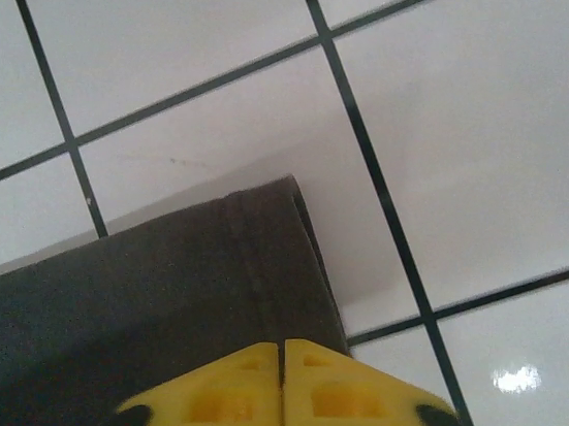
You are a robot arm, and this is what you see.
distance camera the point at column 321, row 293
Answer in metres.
0.131 m
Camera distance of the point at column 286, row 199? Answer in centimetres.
13.2 cm
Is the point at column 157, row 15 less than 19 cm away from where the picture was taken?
yep
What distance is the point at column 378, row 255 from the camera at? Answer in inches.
5.4 in
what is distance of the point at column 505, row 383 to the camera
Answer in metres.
0.134 m
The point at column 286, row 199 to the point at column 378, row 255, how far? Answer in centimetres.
3.6 cm
